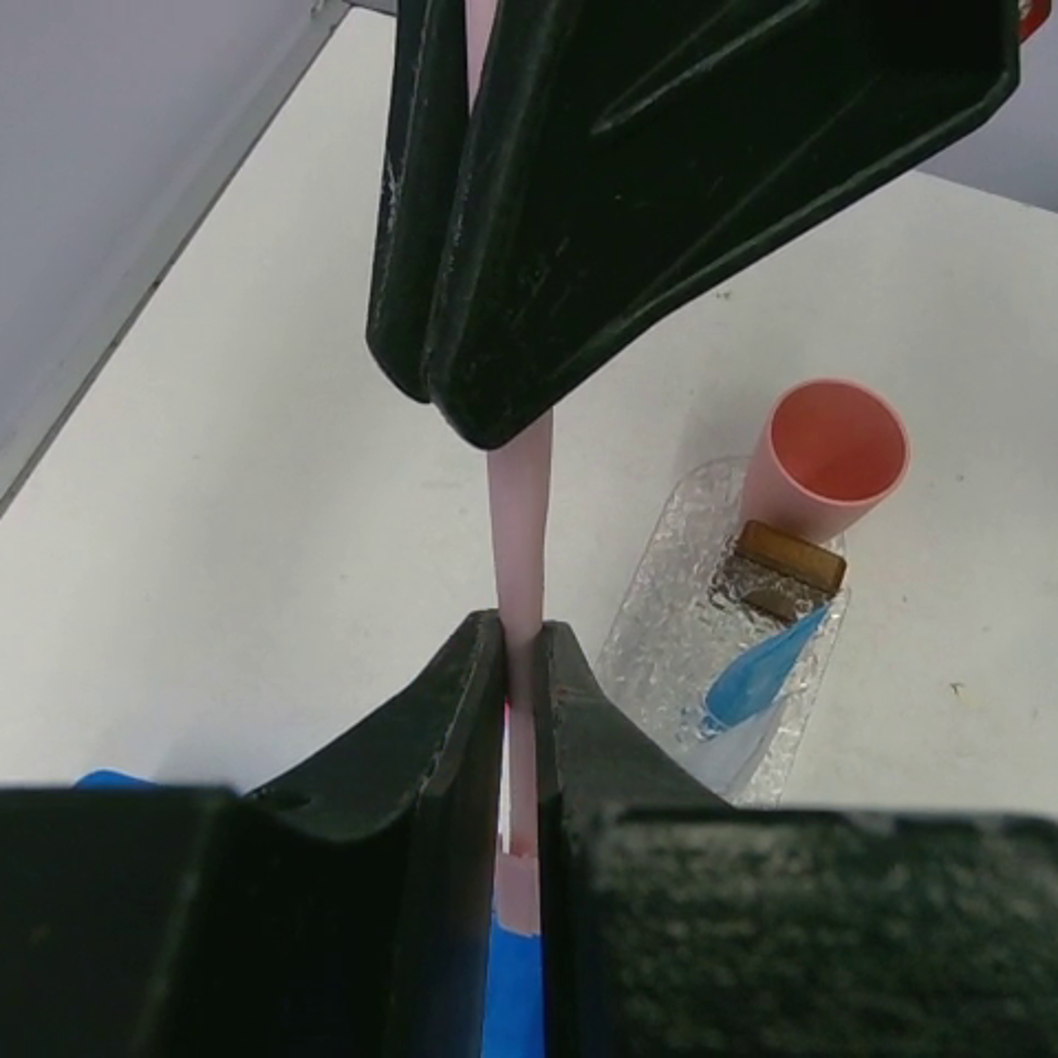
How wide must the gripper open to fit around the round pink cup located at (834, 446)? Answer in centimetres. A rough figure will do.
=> 8 centimetres
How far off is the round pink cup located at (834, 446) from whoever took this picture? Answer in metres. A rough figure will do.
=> 0.51 metres
